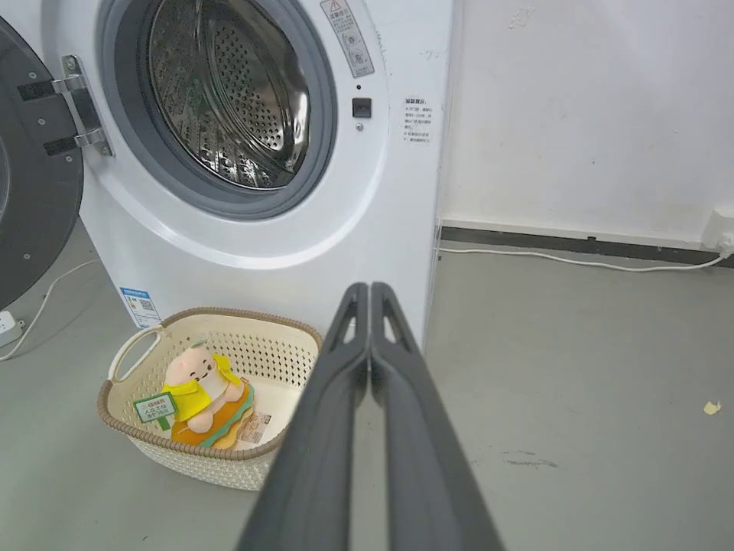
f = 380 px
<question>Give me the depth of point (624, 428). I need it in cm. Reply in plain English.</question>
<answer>The scene depth at point (624, 428) is 62 cm.</answer>
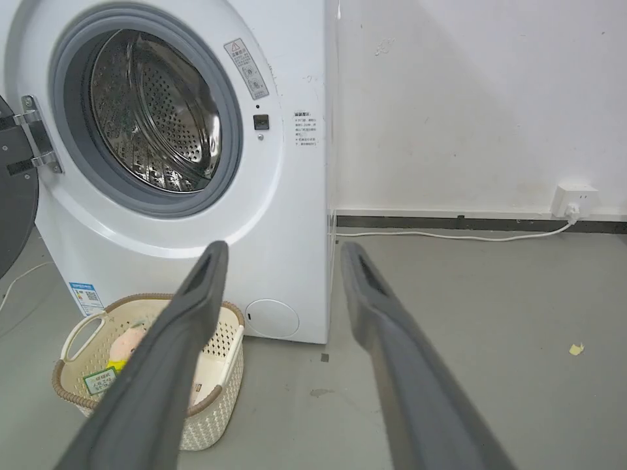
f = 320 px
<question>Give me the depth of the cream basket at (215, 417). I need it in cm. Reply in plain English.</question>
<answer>The scene depth at the cream basket at (215, 417) is 48 cm.</answer>
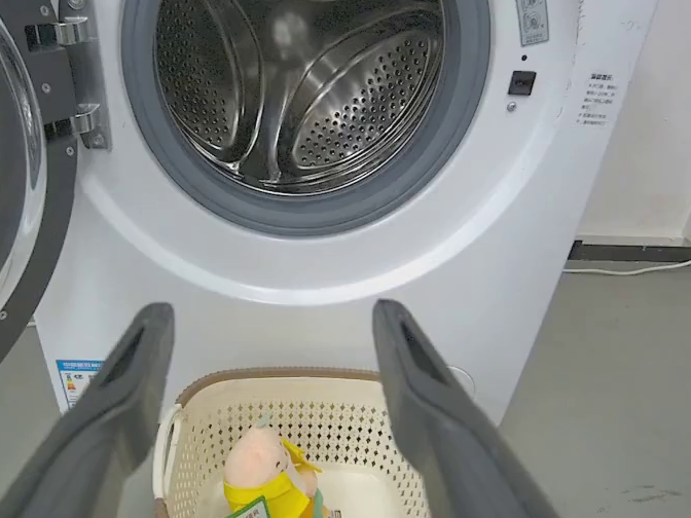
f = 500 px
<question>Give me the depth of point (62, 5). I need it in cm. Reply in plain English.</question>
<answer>The scene depth at point (62, 5) is 43 cm.</answer>
